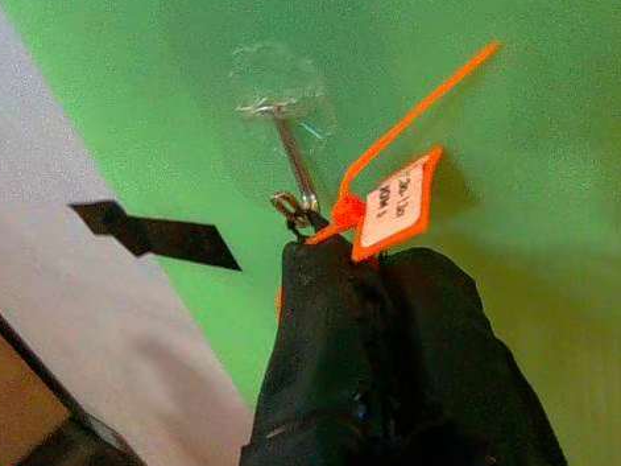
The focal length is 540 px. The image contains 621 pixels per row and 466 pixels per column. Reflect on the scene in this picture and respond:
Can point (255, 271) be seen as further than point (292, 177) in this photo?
Yes

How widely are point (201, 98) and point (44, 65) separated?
0.06 metres

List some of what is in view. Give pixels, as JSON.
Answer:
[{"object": "clear stick-on hook", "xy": [285, 137]}]

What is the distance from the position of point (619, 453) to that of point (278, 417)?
98mm

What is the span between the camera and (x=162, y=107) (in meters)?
0.13

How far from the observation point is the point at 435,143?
0.304 feet

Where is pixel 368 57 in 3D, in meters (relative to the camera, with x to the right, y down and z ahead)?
(0.010, -0.030, 0.089)

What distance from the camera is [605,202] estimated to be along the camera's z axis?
8.2cm

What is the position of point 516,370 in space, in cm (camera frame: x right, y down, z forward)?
(2.7, 1.8, 7.0)

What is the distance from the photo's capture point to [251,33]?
0.328ft

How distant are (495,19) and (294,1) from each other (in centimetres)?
3.5

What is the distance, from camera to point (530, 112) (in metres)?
0.08

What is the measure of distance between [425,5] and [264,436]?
0.06 m

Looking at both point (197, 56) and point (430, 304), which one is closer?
point (430, 304)

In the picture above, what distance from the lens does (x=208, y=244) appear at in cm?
16.3

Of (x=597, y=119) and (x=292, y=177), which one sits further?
(x=292, y=177)

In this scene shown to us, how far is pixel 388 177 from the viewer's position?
101mm

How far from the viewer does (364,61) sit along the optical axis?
0.09 m
